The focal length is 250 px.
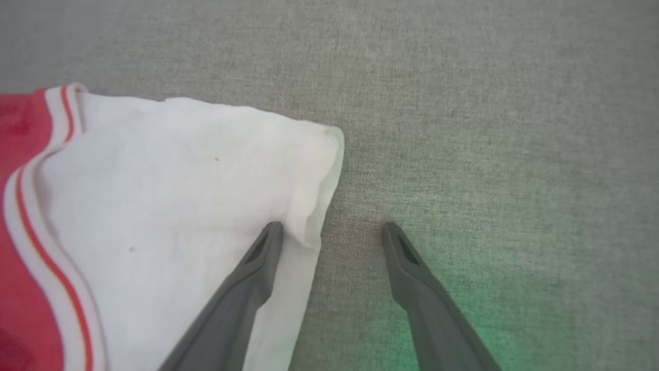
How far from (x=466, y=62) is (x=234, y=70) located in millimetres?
109

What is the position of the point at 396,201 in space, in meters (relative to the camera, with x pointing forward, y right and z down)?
(0.105, 0.027, -0.001)

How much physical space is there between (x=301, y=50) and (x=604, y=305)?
0.164 meters

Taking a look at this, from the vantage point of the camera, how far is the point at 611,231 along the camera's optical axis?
0.092 meters

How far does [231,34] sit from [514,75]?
0.137 meters

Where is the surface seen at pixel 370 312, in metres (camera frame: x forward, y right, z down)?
(0.098, 0.015, 0.042)

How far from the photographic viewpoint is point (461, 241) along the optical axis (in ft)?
0.323

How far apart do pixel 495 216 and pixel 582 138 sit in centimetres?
5.0

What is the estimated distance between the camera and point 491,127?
10.7 cm

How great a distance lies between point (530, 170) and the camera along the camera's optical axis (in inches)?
3.97

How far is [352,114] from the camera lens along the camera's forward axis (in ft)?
0.374

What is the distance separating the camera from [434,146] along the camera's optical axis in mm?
108

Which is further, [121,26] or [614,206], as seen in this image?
[121,26]

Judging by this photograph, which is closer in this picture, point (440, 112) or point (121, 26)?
point (440, 112)

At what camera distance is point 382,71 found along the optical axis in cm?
11.8

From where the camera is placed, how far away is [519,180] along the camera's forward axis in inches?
3.97

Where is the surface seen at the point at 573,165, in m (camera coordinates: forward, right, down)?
(0.099, 0.097, -0.015)

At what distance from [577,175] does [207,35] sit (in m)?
0.183

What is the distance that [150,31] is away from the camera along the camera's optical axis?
0.138 meters
